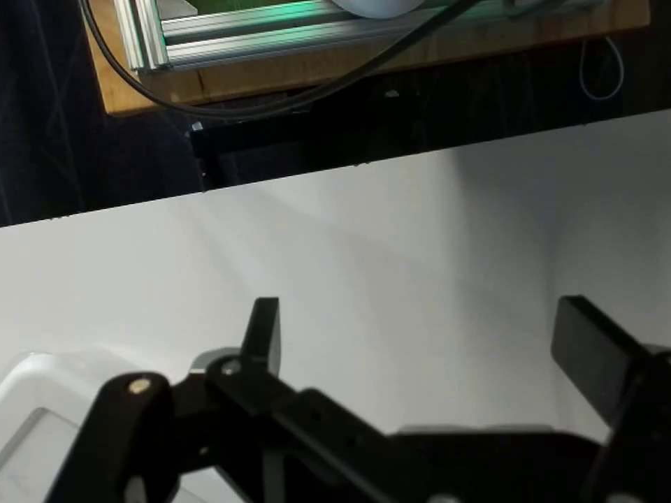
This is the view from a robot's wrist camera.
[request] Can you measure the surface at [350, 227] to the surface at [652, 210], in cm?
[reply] Approximately 28 centimetres.
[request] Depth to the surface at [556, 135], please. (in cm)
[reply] Approximately 47 centimetres.
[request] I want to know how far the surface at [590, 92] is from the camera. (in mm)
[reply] The surface at [590, 92] sits about 1312 millimetres away.
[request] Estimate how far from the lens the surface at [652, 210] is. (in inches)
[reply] 19 inches or so.
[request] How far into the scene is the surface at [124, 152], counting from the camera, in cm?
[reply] About 119 centimetres from the camera.
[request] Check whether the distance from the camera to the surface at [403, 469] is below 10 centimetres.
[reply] Yes.
